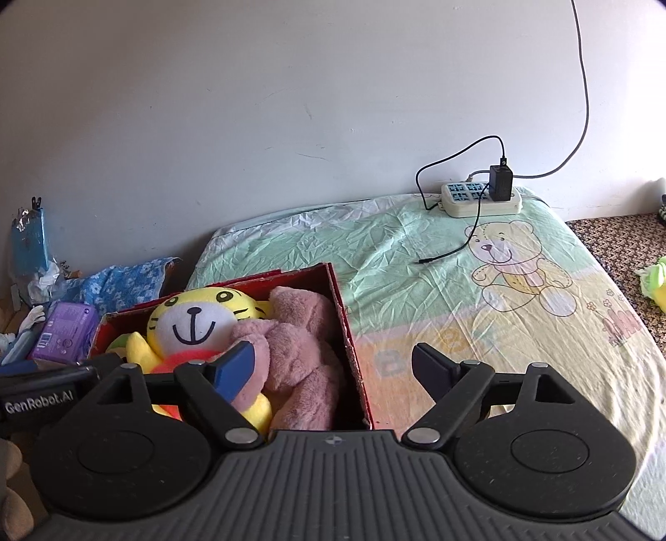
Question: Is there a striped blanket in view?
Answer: no

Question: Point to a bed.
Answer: <416, 266>

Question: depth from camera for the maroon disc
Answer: I can't answer that: there isn't a maroon disc in the photo.

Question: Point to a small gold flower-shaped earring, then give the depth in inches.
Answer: The camera can't see the small gold flower-shaped earring from here.

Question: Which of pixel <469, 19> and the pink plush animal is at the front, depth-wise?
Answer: the pink plush animal

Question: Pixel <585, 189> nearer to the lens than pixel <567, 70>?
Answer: no

